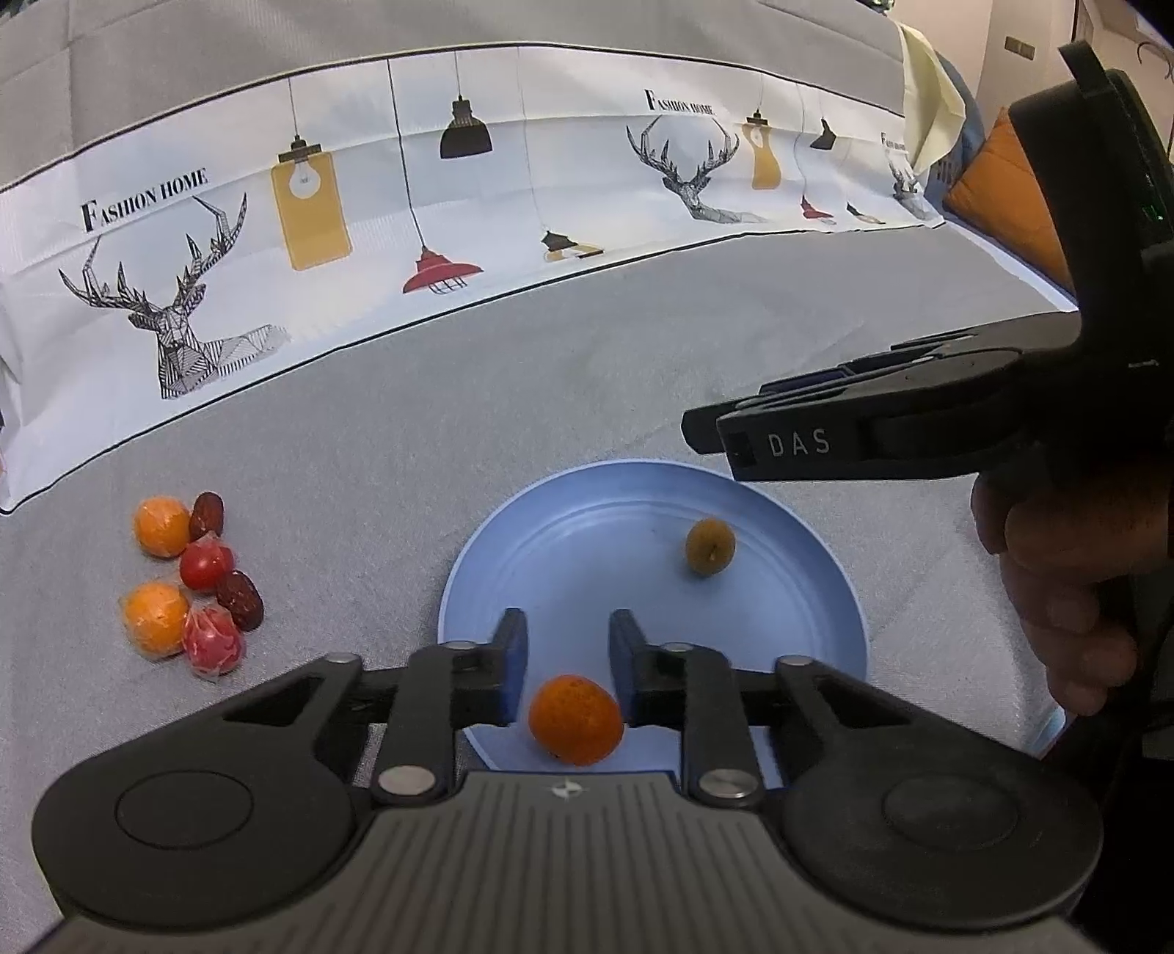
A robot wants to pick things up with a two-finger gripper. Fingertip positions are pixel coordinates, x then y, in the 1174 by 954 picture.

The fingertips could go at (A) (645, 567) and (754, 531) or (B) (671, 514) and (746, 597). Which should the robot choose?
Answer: B

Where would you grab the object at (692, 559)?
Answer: [[665, 538], [747, 572]]

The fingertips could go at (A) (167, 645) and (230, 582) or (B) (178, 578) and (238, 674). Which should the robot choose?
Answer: B

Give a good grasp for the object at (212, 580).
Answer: [[145, 670], [255, 558]]

